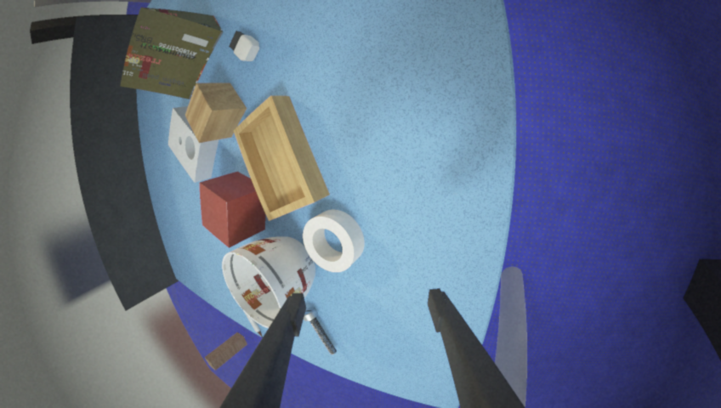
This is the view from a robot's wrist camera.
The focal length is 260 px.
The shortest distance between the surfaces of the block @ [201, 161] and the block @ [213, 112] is 0.023 meters.
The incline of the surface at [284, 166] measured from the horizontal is 0°.
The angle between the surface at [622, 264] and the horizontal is 0°.
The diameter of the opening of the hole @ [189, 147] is 0.031 meters.
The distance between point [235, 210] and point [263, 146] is 0.068 meters.
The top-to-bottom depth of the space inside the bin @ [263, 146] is 0.016 meters.
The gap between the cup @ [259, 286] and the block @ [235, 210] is 0.009 meters.
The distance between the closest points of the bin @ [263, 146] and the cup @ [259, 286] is 0.018 meters.
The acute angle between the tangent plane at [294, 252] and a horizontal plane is 75°.
